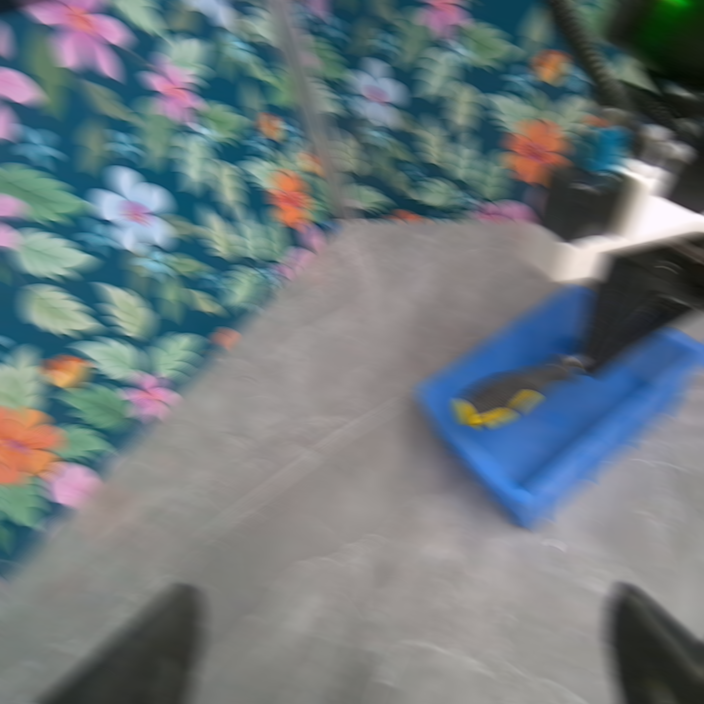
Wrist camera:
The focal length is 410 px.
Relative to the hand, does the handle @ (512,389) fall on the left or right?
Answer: Right, no doubt.
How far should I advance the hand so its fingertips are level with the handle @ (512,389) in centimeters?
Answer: About 16.6 cm.
